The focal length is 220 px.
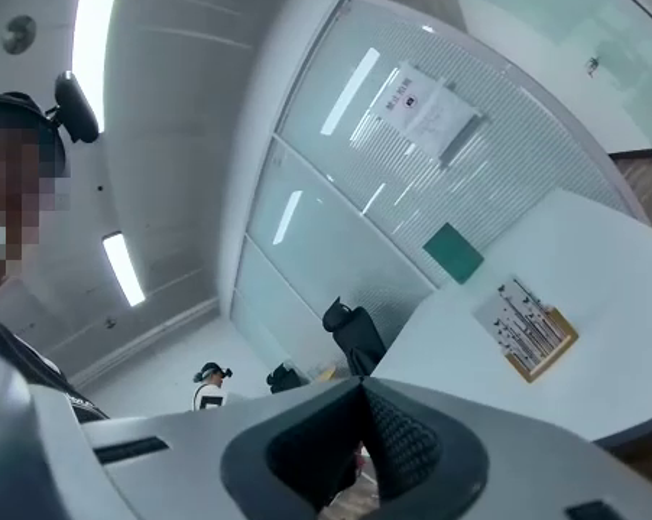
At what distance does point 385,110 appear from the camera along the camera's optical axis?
103.1cm

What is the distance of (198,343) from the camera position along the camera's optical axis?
11.235 feet

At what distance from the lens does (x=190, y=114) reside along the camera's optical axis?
81.81 inches

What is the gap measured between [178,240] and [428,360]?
364.1 cm

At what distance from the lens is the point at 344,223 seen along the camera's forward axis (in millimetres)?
1487

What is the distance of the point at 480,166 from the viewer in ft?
2.766

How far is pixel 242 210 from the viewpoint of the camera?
2224mm

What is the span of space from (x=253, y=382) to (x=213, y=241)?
2.266 meters

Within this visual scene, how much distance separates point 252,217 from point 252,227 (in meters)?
0.109

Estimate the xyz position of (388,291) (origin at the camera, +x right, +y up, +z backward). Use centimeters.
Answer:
(42.2, -21.3, -143.9)

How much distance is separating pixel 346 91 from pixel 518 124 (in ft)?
3.153

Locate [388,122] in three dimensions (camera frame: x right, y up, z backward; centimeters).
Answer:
(30.9, 75.4, -104.6)

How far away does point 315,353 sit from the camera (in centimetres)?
230.8

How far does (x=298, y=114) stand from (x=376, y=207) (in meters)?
0.885

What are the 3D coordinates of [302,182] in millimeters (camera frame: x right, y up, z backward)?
(-181, 574, -1607)

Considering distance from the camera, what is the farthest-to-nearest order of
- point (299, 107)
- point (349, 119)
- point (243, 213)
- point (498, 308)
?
1. point (243, 213)
2. point (299, 107)
3. point (349, 119)
4. point (498, 308)

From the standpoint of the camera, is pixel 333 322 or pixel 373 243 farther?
pixel 333 322

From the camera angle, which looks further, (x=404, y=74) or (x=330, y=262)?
(x=330, y=262)

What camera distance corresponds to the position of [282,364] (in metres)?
3.017

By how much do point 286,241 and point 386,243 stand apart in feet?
3.158

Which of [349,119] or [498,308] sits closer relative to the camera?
[498,308]

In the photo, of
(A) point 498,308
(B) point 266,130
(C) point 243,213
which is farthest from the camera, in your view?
(C) point 243,213

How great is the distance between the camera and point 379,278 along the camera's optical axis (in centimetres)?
145.3
